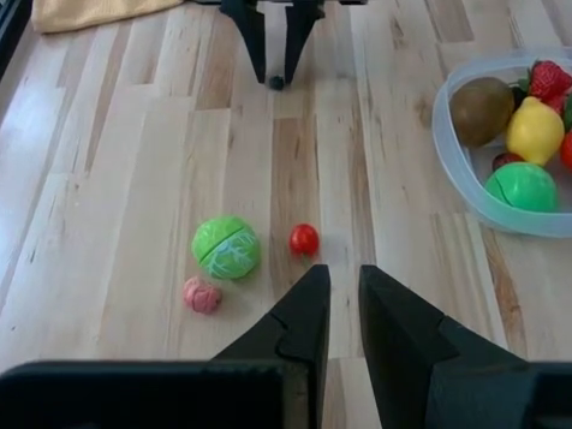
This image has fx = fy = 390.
How far is the brown kiwi at (481,105) from where the picture was taken (centimetres)? Leave out the unit.
Answer:
30.4
how much behind the point at (238,224) is the point at (208,138)
(in centimetres) Leave out the unit.
Answer:
8.6
Depth reading at the point at (474,201) (centimetres)? Leave out the unit.
Answer:
29.4
If I'm looking through this camera, how far away is the point at (411,334) (centimetres)? Leave out the unit.
Answer:
6.7
Is it the case that the point at (514,313) lies farther from the camera than the point at (405,155)?
Answer:
No
How far away from the viewer does the yellow lemon at (535,125) sit (centimetres)? Leave out the unit.
Answer:
29.2
